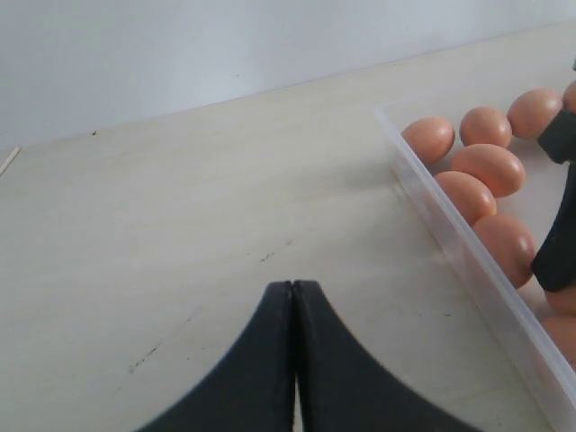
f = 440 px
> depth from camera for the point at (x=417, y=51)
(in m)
0.667 m
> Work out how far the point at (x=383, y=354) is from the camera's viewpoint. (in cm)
27.7 cm
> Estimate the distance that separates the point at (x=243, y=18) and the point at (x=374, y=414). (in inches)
23.6 in
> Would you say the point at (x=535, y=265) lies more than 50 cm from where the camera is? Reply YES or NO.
NO
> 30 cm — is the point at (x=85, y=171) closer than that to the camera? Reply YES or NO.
NO
